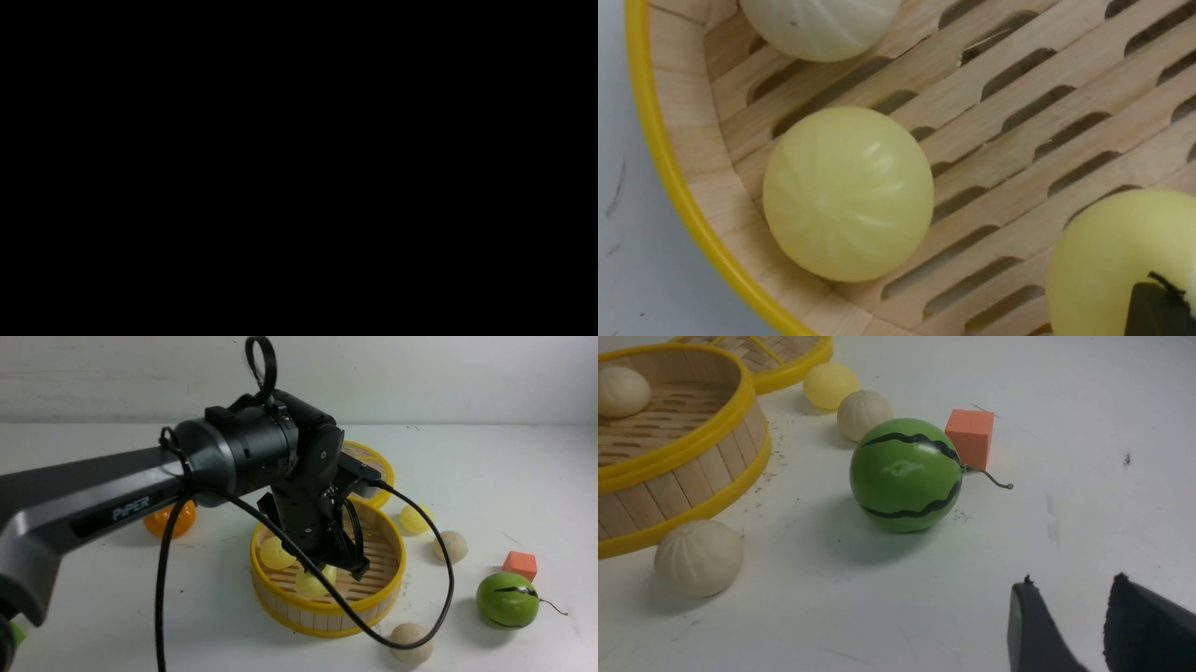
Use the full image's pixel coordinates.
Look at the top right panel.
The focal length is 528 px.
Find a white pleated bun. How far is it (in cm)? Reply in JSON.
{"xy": [820, 10], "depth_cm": 15.3}
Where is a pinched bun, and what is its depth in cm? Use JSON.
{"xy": [1130, 244], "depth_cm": 11.9}
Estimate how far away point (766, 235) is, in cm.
18.1
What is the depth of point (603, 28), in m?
0.22
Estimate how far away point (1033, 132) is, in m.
0.19
